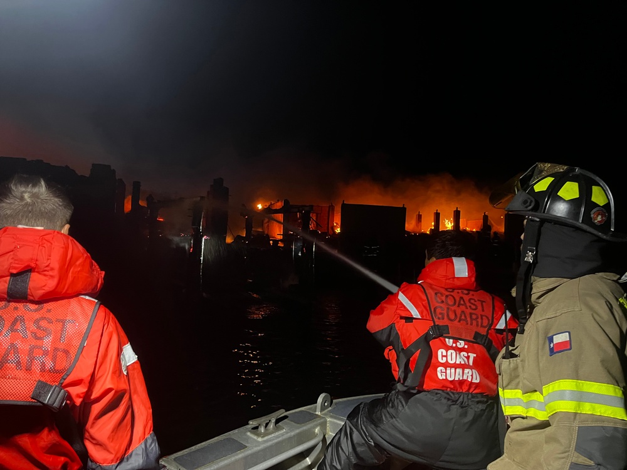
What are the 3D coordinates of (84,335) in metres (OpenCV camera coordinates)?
(-0.82, 0.36, 1.49)

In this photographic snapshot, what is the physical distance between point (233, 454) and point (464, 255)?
189 cm

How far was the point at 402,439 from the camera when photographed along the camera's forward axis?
2.31m

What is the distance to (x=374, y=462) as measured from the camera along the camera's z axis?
2.54 meters

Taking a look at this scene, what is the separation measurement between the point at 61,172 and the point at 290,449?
41722 millimetres

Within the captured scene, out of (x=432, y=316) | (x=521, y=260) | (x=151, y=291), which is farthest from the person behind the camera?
(x=151, y=291)

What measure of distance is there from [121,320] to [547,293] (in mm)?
12982

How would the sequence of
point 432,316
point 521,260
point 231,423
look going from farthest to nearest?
1. point 231,423
2. point 432,316
3. point 521,260

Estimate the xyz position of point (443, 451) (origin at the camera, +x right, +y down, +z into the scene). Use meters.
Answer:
(0.70, 1.17, 2.26)

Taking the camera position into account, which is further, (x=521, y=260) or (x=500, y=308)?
(x=500, y=308)

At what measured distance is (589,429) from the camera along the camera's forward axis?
49.4 inches

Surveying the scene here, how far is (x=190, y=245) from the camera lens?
23594 mm

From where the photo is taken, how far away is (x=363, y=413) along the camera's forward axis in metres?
2.59

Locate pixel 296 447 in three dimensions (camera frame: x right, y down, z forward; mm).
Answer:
(-114, 1454, 2855)

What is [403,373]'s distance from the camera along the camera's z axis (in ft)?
7.79

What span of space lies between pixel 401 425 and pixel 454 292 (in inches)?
32.1

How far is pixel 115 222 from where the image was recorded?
36.1 m

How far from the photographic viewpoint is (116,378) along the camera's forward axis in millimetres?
1494

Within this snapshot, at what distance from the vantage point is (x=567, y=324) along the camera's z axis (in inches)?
54.3

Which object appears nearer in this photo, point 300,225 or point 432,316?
point 432,316

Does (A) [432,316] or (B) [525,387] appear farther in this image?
(A) [432,316]

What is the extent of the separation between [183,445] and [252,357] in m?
3.87

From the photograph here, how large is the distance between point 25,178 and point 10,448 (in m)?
1.00
